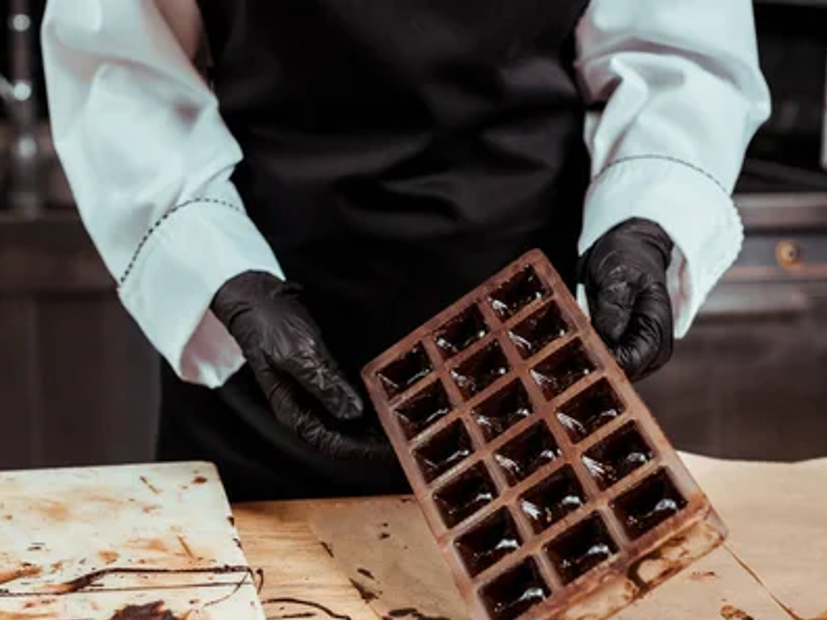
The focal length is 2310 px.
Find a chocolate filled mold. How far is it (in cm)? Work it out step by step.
Location: (535, 462)
Opposite edges: (456, 303), (615, 612)
Apparent size = sqrt((615 - 456)^2 + (612 - 303)^2) = 348 px
True size ≈ 24.3 cm
Depth = focal length * true size / apparent size = 2310 * 24.3 / 348 = 161.3 cm
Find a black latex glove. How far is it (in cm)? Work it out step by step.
Location: (295, 366)
Opposite edges: (232, 278), (360, 458)
Apparent size = sqrt((360 - 232)^2 + (458 - 278)^2) = 221 px
True size ≈ 17.5 cm
Depth = focal length * true size / apparent size = 2310 * 17.5 / 221 = 182.9 cm
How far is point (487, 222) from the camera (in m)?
1.995
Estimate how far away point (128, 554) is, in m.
1.698
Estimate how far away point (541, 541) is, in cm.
154.9
